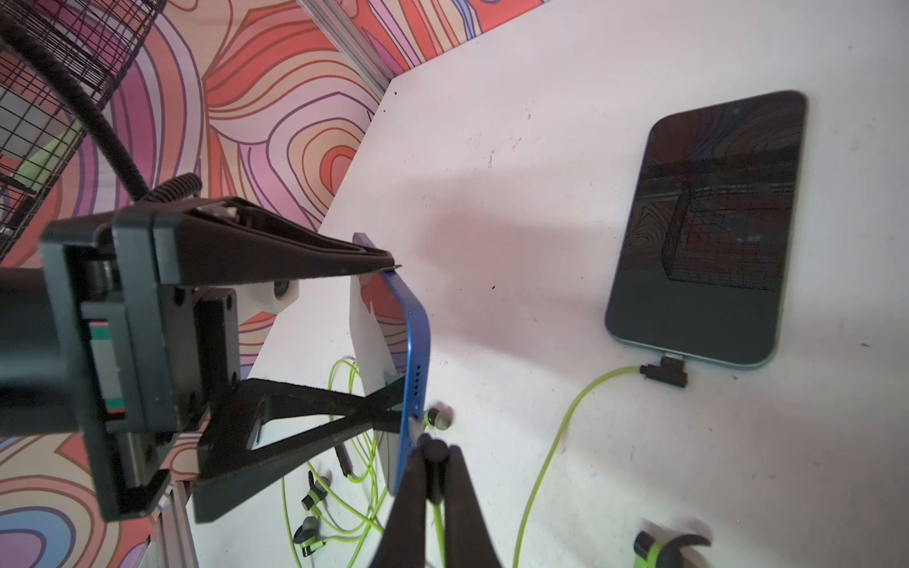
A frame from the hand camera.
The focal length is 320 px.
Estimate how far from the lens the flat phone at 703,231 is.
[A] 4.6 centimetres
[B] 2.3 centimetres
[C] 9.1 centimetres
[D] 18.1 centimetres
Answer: [D] 18.1 centimetres
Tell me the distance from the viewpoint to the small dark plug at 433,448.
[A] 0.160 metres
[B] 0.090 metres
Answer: [B] 0.090 metres
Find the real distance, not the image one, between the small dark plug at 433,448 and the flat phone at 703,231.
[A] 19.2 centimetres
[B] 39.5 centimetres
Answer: [A] 19.2 centimetres
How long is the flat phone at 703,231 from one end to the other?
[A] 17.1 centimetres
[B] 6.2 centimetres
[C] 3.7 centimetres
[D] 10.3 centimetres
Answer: [A] 17.1 centimetres
